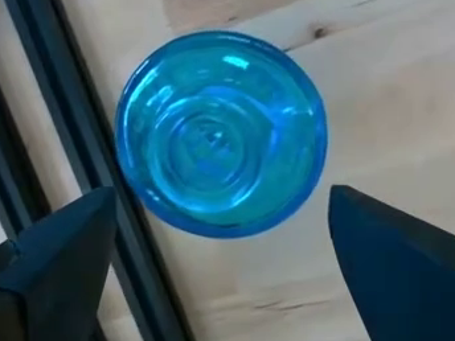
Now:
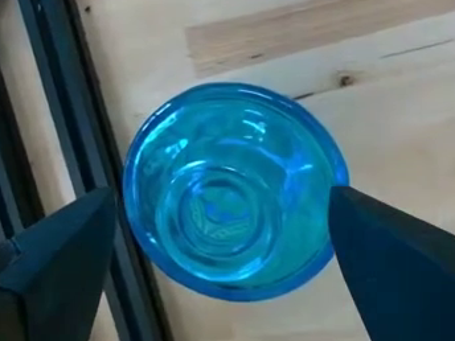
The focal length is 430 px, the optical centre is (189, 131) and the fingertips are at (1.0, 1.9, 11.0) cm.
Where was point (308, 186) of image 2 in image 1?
[291, 127]
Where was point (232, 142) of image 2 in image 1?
[213, 85]
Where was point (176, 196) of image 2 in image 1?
[165, 137]
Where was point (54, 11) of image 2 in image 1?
out of view
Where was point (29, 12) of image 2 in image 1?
out of view
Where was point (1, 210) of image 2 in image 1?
[4, 197]
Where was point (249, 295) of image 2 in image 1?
[245, 230]
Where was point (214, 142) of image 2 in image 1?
[197, 87]
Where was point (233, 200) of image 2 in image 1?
[219, 135]
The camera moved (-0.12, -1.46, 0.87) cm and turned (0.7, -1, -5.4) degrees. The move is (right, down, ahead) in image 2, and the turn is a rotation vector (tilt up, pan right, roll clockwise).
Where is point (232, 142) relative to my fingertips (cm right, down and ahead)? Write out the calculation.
Match in image 1: (213, 85)
Lens distortion: small
With the camera's turn undone = (213, 85) rotated by (-0.7, 1, 5.4) degrees = (224, 93)
Parallax in y = 93 − 142 = -49 px
Pixels from centre = 93 − 131 = -38 px
Depth = (focal length × move down − pixels from centre × move ahead) / parallax = (430 × (-1.46) − (-38) × 0.87) / (-49) = (-627.8 − (-33.06)) / (-49) = -594.74 / (-49) = 12.1 cm
Right of the camera = (x − centre x) × depth / focal length = (232 − 189) × 12.1 / 430 = 1.2 cm
Down from the camera = (y − centre y) × depth / focal length = (142 − 131) × 12.1 / 430 = 0.3 cm
Offset = (right, down, depth) − fingertips = (1.2, 0.3, 12.1) − (1.0, 1.9, 11.0) = (0.2, -1.6, 1.1) cm
Would closing now pinch that exact spot? no
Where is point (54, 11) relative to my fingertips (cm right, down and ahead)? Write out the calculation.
Match in image 1: out of view, so can't triangulate
Depth by eye ≈ 20.6 cm
Right of the camera = (x − centre x) × depth / focal length = (54 − 189) × 20.6 / 430 = -6.5 cm
Down from the camera = (y − centre y) × depth / focal length = (11 − 131) × 20.6 / 430 = -5.7 cm
Offset = (right, down, depth) − fingertips = (-6.5, -5.7, 20.6) − (1.0, 1.9, 11.0) = (-7.5, -7.6, 9.6) cm
Would closing now pinch that exact spot? no
